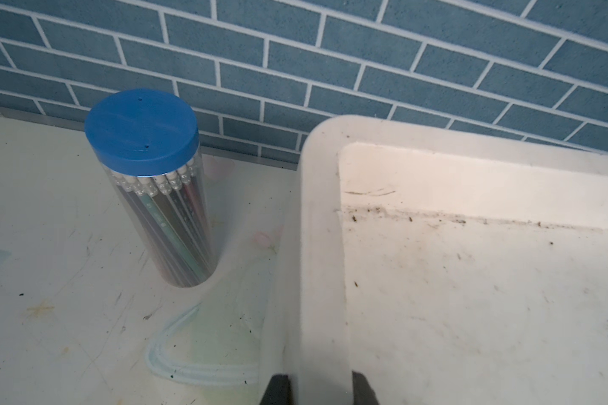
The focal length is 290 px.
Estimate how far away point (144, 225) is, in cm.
23.7
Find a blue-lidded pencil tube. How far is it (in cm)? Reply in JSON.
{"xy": [140, 125], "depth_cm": 19.3}
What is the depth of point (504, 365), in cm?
11.3
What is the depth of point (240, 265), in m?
0.367
